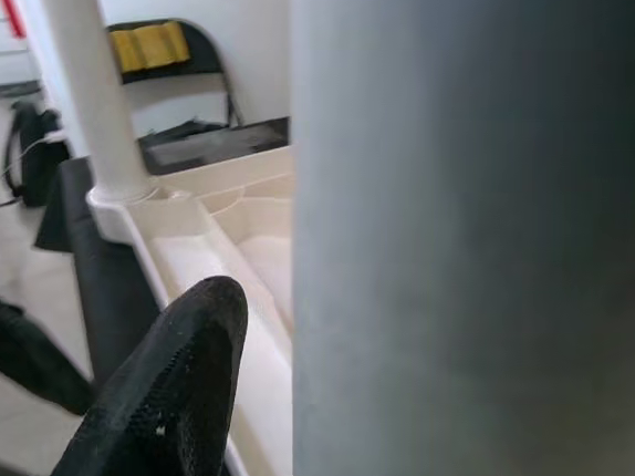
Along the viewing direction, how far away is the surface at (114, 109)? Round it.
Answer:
The depth is 36 centimetres.
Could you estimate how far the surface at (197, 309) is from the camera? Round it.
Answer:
That's 8 centimetres.
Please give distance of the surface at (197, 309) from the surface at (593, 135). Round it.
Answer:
Somewhere around 7 centimetres.
